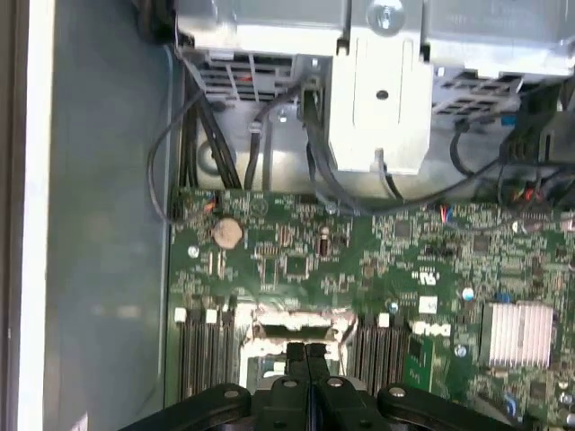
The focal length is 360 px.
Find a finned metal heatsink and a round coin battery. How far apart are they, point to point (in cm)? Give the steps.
Finned metal heatsink: pixel (517, 334), depth ≈ 25.0 cm
Round coin battery: pixel (227, 232), depth ≈ 24.2 cm
Gap in the image plane ≈ 21.6 cm
Depth gap = 25.0 − 24.2 = 0.8 cm
Distance = √(gap in the image plane² + depth gap²) = √(21.6² + 0.8²) = 21.6 cm
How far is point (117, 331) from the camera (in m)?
0.174
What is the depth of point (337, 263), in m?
0.252
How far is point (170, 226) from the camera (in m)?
0.249
